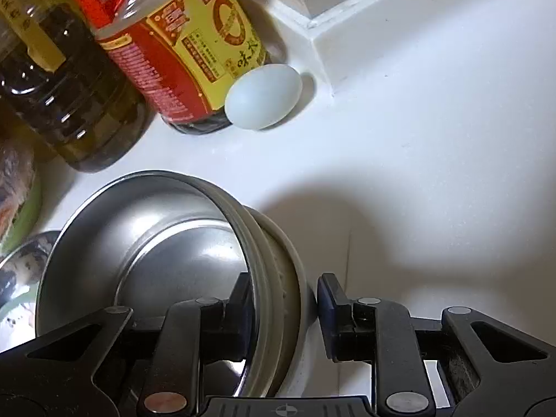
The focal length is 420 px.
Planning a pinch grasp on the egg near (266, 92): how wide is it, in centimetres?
About 4.4 centimetres, judging by the image.
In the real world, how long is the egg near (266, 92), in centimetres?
I'd say 6.3 centimetres.
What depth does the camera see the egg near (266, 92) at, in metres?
The egg near (266, 92) sits about 0.298 metres away.
